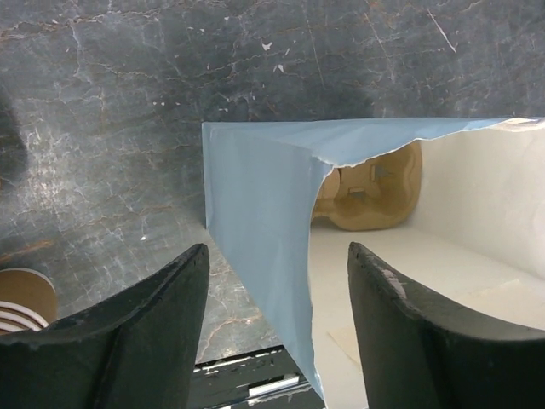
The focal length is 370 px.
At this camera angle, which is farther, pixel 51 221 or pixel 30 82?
pixel 51 221

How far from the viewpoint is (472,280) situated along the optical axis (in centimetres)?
27.4

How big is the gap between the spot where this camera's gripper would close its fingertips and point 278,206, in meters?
0.035

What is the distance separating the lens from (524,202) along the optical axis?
0.273 m

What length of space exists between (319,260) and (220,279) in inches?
5.54

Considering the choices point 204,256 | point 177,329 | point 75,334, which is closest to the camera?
point 75,334

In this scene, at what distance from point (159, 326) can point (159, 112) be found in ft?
0.965

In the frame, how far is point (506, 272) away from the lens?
0.917 feet

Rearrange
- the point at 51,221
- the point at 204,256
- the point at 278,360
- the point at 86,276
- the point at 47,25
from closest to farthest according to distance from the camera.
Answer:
the point at 204,256, the point at 47,25, the point at 51,221, the point at 86,276, the point at 278,360

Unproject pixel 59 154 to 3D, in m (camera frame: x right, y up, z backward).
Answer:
(-0.186, 0.043, -0.325)

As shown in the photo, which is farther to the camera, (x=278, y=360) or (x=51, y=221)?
(x=278, y=360)

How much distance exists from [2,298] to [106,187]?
0.122 m

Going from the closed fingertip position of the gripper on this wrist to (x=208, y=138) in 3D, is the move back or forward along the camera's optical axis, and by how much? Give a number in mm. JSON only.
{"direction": "forward", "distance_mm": 204}

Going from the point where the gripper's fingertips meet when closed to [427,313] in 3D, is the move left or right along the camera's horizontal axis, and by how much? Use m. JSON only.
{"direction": "right", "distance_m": 0.031}

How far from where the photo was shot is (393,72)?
0.431 meters

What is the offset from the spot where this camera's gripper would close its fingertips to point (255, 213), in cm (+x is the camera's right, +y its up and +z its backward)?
(-1.2, 1.4, -7.1)

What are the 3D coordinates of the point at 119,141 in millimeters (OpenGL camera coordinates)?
(-140, 57, -340)

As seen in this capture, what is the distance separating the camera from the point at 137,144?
1.136 ft

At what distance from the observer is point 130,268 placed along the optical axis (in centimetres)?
37.2

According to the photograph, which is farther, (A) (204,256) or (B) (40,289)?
(B) (40,289)

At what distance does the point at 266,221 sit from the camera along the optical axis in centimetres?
19.9

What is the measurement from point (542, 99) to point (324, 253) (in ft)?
1.504

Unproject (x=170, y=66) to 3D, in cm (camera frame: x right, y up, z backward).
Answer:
(-9.3, 12.7, -34.0)

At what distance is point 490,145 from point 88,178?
352 millimetres

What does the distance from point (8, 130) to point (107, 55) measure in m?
0.102

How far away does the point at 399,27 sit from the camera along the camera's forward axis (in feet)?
1.373

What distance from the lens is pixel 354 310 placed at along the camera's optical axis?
13.0 cm
